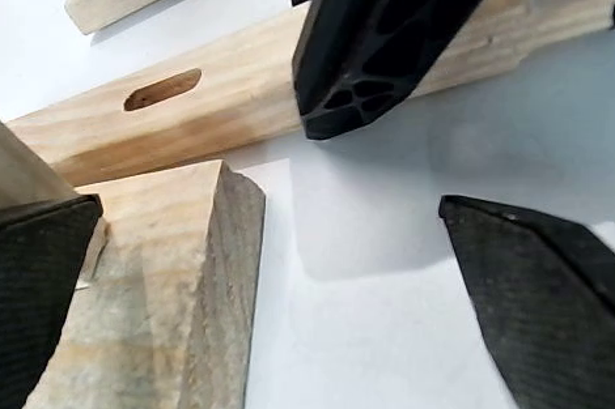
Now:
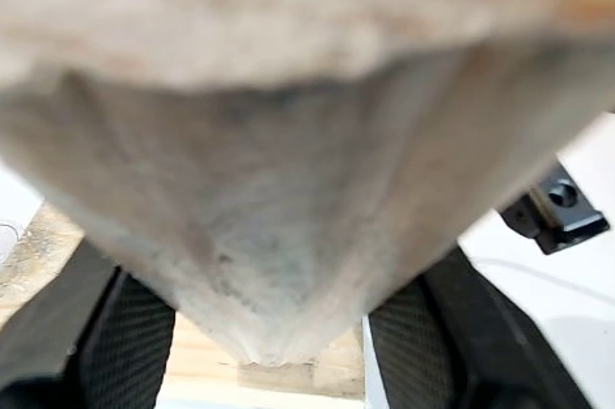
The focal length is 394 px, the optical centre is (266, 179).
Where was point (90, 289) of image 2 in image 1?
moved
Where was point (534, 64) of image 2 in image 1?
moved
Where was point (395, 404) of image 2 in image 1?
on the gripper
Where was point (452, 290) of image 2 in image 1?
on the gripper
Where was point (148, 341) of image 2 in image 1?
on the gripper
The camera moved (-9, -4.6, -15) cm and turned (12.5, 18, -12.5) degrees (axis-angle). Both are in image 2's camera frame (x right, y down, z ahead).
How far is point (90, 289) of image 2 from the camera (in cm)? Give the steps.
Same point in image 1: it moved, so can't triangulate
Depth ≈ 6.2 cm
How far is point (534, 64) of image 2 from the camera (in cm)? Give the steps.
Same point in image 1: it moved, so can't triangulate
Depth ≈ 3.6 cm
